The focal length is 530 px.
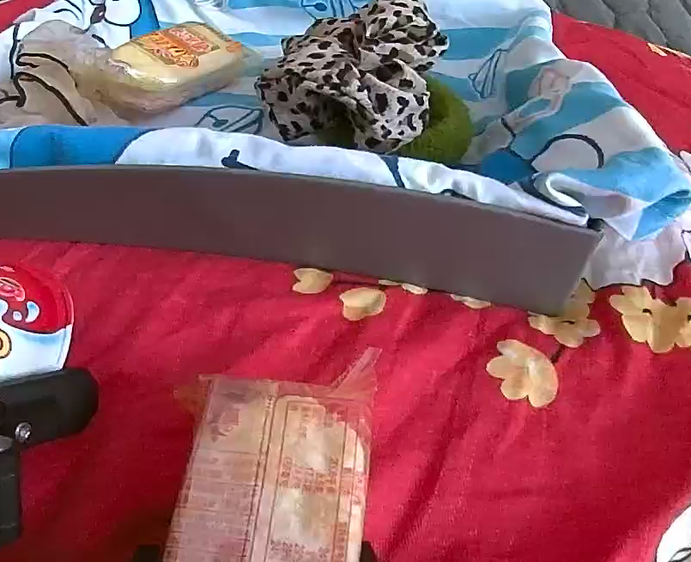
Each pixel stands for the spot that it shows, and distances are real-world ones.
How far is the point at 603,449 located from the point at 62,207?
0.194 meters

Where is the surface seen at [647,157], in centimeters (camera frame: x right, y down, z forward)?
(8.9, -4.2, 13.5)

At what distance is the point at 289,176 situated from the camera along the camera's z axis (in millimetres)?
154

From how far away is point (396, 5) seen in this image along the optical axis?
201mm

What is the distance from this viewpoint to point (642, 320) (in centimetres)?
15.9

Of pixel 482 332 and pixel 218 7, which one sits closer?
pixel 482 332

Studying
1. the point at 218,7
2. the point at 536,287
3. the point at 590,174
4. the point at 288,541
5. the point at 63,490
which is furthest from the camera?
the point at 218,7

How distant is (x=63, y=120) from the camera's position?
202 millimetres

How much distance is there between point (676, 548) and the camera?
10.5 cm

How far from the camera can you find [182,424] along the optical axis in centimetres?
12.9

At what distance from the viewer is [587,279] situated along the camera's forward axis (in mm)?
175

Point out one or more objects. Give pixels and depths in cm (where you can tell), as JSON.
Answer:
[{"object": "red blanket", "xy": [475, 474], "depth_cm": 12.5}, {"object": "clear orange-printed wrapper", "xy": [271, 551]}]

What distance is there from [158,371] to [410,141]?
0.119 m

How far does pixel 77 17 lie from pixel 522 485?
355 millimetres

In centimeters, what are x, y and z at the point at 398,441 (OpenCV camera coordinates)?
(1.4, 4.1, 13.1)

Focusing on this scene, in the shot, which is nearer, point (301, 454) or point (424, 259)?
point (301, 454)

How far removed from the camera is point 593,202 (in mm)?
140

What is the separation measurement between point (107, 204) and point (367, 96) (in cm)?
9.5
